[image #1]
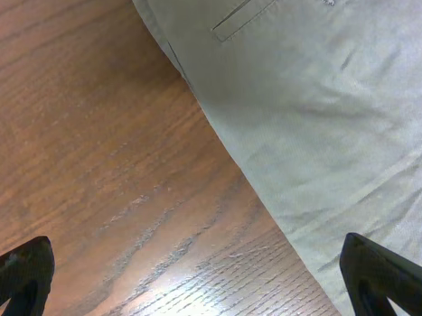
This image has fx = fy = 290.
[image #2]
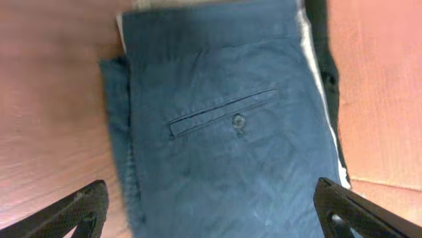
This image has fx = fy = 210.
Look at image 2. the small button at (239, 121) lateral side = right
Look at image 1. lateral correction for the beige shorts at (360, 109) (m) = right: 0.10
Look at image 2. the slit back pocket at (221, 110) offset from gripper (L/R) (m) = right: 0.01
